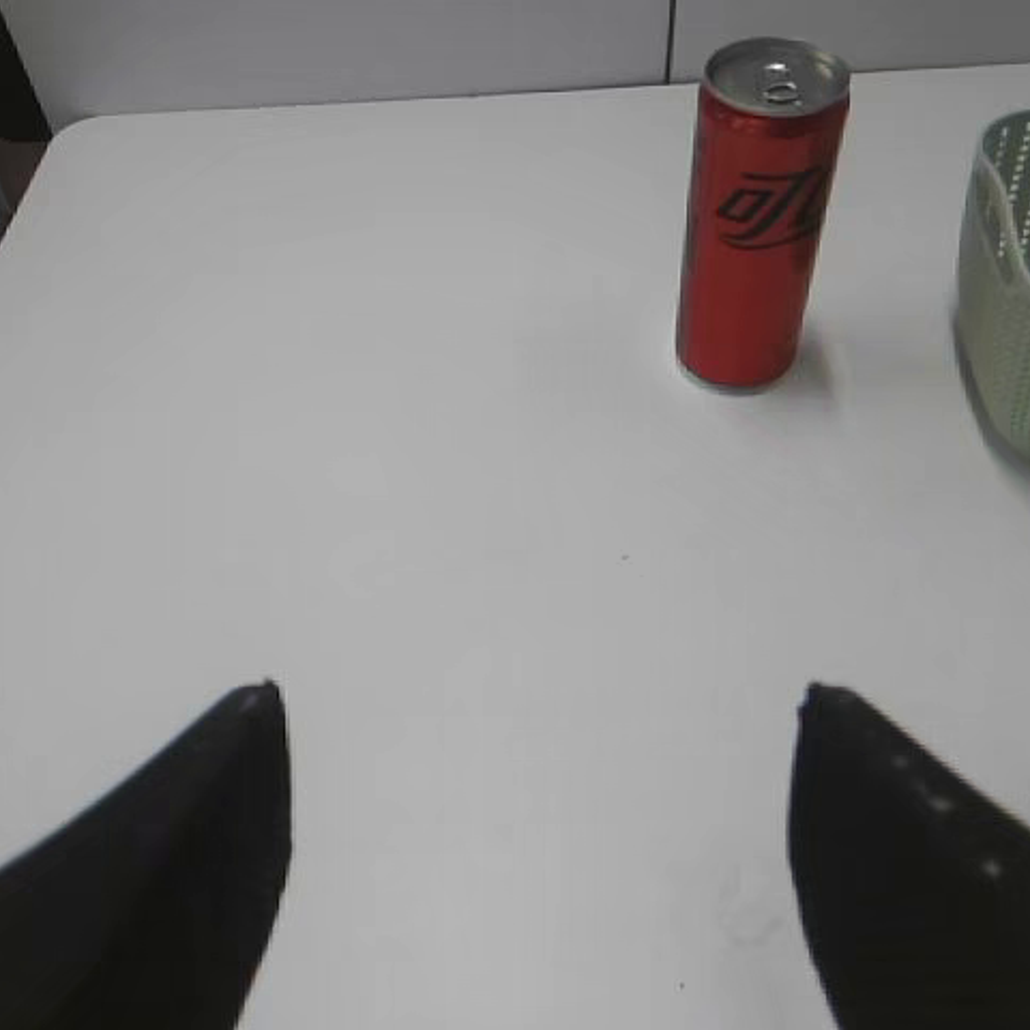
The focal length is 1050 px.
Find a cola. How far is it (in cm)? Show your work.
Position in the image: (760, 215)
Opposite edges: (688, 207), (824, 222)
Span in the image = sqrt((824 - 688)^2 + (222 - 207)^2) = 137 px
Physical span: about 5.4 cm
Depth = focal length * physical span / span in the image = 1050 * 5.4 / 137 = 41.4 cm
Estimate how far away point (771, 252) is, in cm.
42.5
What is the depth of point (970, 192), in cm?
45.3
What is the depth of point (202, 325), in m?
0.521
